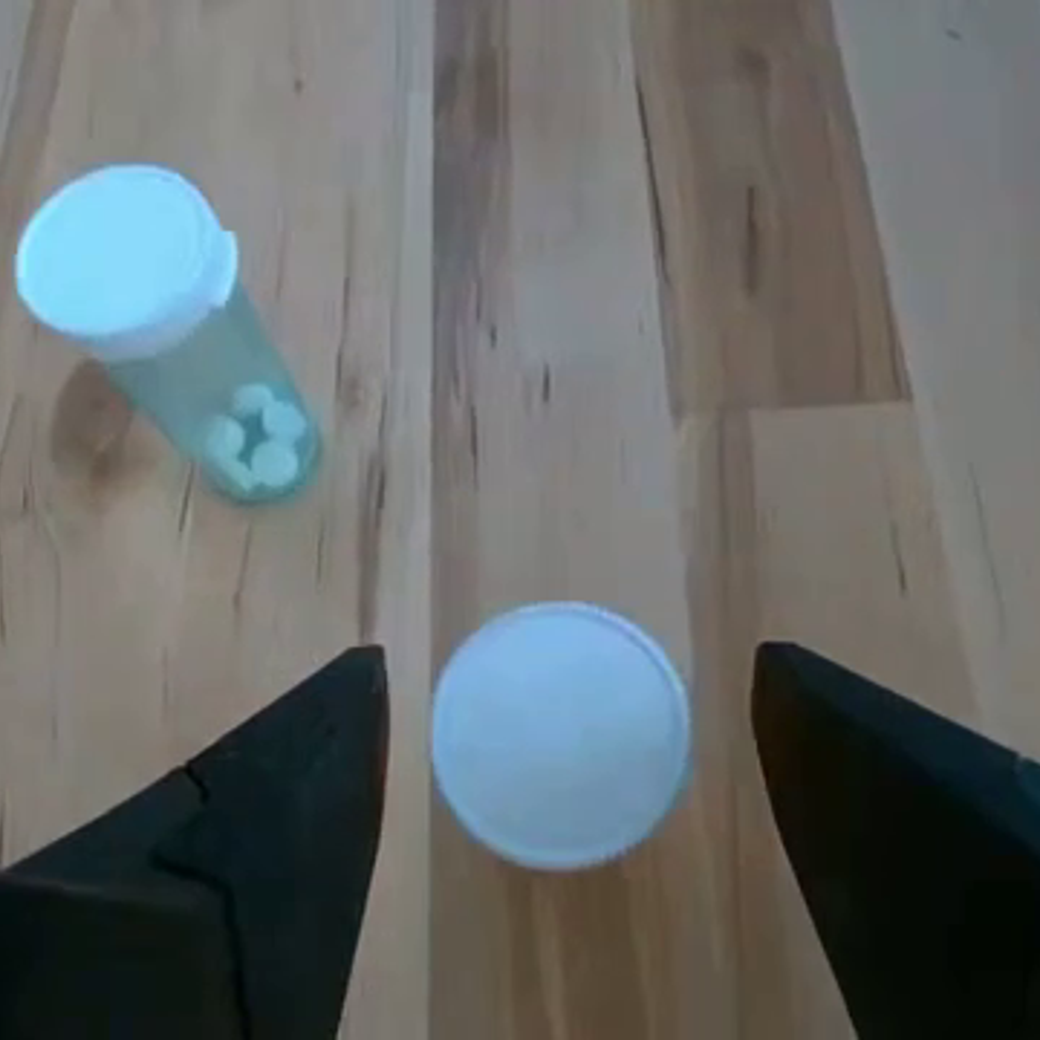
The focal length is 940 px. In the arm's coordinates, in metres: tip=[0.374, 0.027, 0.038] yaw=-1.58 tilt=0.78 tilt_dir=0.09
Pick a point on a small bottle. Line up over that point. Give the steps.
Small bottle: pixel (128, 261)
Spot straight below the gripper: (589, 752)
Error right in the image: about -0.055 m
Error up in the image: about 0.050 m
Image right, in the arm's axes = (cos(yaw), sin(yaw)) = (cos(-1.58), sin(-1.58)) = (-0.009, -1.000)
Image up, in the arm's axes = (-sin(yaw), cos(yaw)) = (1.000, -0.009)
Move = error right * image right + error up * image up = -0.055 * (-0.009, -1.000) + 0.050 * (1.000, -0.009) = (0.050, 0.055) m
New position = tip + move = (0.374, 0.027) + (0.050, 0.055) = (0.424, 0.082) m
Length of the move = sqrt(0.050^2 + 0.055^2) = 0.074 m
Lined up before moving (within 0.02 m)? 0.074 >= 0.02, so no
